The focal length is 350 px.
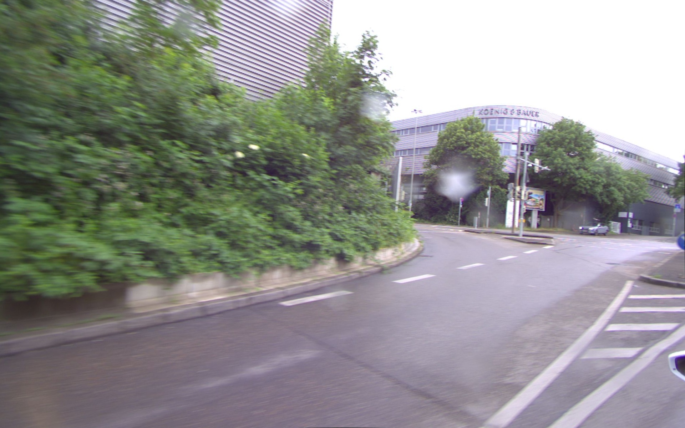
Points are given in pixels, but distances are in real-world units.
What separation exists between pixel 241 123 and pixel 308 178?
1921 millimetres

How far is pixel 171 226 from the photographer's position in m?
6.36

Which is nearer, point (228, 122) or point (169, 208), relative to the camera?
point (169, 208)

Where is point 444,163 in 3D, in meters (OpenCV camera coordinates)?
(13.89, -7.14, 49.09)

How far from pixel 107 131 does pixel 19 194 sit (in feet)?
5.37

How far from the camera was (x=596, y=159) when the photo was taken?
4545 centimetres

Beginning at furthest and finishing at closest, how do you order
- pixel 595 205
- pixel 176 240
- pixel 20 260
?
pixel 595 205
pixel 176 240
pixel 20 260

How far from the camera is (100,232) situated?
15.8ft

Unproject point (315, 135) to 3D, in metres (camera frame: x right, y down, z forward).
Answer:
(-0.90, -2.38, 10.69)

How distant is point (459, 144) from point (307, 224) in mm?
43455

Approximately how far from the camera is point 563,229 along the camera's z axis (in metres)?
47.3

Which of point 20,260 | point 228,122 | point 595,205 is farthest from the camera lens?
point 595,205

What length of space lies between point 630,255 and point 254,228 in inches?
547

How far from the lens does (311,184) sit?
365 inches

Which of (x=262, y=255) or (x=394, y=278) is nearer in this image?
(x=262, y=255)

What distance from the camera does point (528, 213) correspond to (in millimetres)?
48778

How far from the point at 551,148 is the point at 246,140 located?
4768 cm

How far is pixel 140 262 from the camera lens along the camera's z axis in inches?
195

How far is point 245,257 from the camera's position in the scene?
6126mm

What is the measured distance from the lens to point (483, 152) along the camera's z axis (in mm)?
45535

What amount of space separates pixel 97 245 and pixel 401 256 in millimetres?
8153

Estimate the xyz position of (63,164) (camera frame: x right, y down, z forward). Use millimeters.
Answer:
(-4340, -771, 5416)

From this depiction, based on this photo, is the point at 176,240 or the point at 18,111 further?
the point at 18,111
